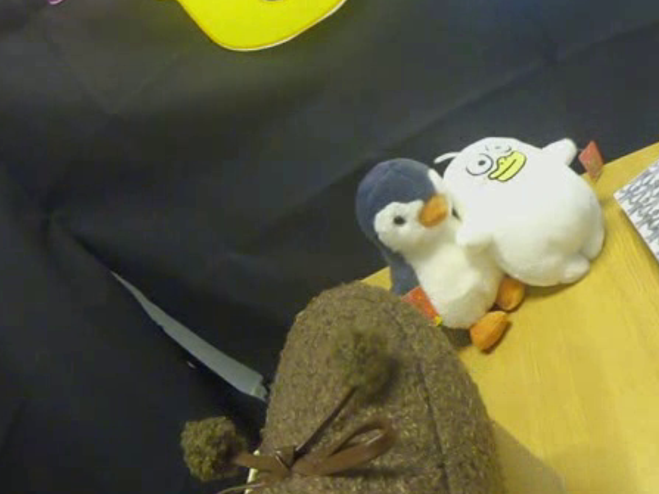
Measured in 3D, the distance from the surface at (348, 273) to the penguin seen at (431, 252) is 459 millimeters.
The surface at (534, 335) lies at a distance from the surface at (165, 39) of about 779 millimeters.
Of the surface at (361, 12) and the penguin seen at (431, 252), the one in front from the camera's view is the penguin seen at (431, 252).
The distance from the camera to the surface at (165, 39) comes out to 728 millimeters.
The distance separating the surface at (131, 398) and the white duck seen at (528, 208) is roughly 820 millimeters.
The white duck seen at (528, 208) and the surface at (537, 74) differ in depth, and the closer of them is the white duck seen at (528, 208).
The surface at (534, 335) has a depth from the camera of 455 millimeters.
